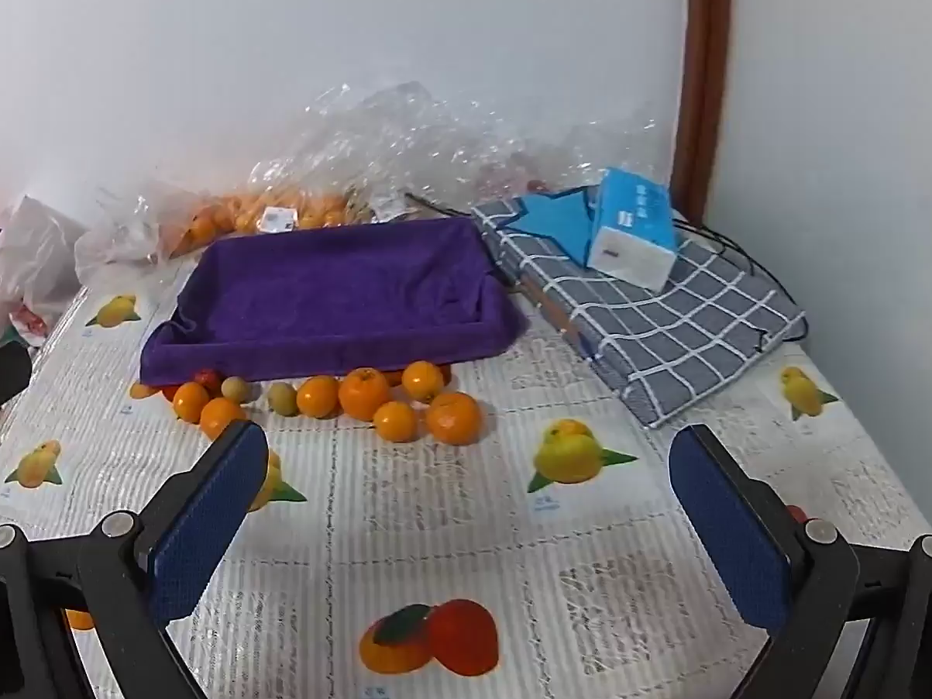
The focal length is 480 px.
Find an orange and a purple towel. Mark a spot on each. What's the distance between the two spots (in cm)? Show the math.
Orange: pixel (366, 389), depth ≈ 36.0 cm
Purple towel: pixel (387, 294), depth ≈ 50.2 cm
Gap in the image plane ≈ 7.2 cm
Depth gap = 50.2 - 36.0 = 14.2 cm
Distance = √(gap in the image plane² + depth gap²) = √(7.2² + 14.2²) = 15.9 cm
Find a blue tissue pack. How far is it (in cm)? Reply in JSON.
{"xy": [633, 246], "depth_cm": 46.7}
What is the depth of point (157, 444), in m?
0.337
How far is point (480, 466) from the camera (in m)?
0.338
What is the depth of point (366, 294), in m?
0.507
